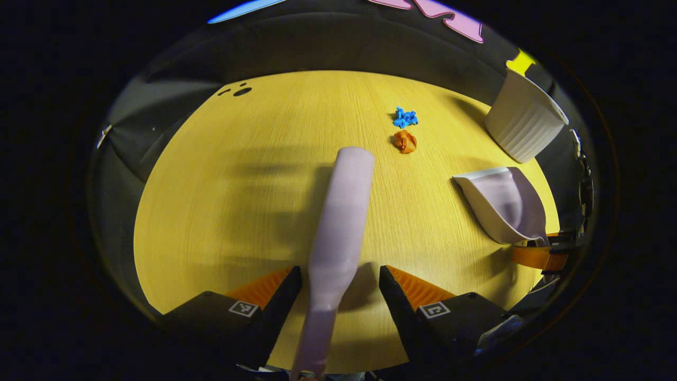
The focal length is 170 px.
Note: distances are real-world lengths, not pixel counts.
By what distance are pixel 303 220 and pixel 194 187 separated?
0.645 ft

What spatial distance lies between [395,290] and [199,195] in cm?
27.8

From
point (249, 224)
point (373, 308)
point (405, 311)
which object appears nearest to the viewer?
point (405, 311)

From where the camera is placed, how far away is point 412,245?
17.6 cm

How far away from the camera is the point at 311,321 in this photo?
89 mm

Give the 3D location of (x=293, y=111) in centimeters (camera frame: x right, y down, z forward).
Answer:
(-8.4, -17.5, 27.1)

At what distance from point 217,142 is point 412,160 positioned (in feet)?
1.093

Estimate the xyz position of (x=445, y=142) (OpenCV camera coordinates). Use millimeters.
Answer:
(200, -113, 258)

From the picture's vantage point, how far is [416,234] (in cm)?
18.3

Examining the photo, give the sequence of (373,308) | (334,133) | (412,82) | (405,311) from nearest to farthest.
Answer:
1. (405,311)
2. (373,308)
3. (334,133)
4. (412,82)

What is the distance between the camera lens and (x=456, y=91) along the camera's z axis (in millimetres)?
391

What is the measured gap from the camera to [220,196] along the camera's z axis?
7.56 inches

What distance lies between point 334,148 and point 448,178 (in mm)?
182

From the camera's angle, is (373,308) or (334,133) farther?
(334,133)

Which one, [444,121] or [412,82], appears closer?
[444,121]

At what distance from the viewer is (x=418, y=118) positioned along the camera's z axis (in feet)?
0.927

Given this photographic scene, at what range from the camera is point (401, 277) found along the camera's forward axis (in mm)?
114

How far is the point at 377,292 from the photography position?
149 mm

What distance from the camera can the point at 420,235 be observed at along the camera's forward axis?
18.3 centimetres

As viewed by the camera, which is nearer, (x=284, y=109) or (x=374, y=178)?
(x=374, y=178)

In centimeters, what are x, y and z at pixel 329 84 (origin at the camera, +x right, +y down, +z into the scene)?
(-2.3, -30.3, 32.9)

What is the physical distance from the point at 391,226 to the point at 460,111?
1.463 ft

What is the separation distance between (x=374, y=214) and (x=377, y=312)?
13.1 centimetres
